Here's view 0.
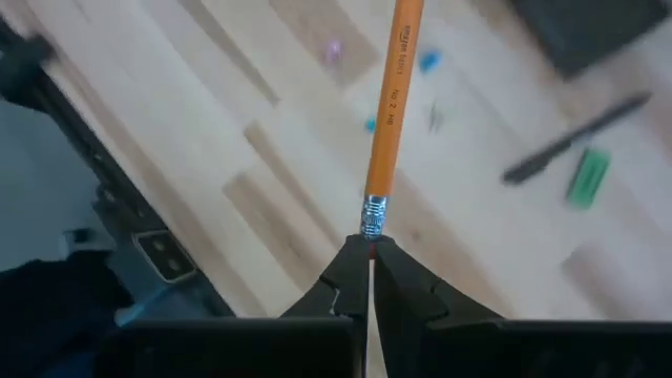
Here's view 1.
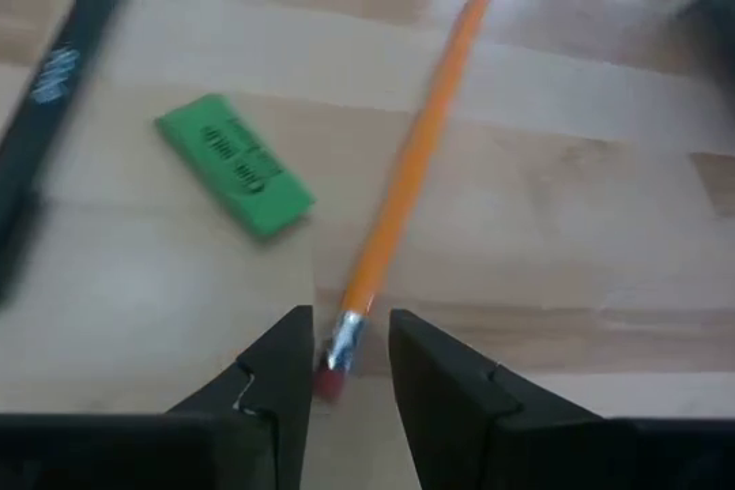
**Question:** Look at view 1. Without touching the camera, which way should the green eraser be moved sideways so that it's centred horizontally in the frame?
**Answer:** right

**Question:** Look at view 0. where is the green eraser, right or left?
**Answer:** right

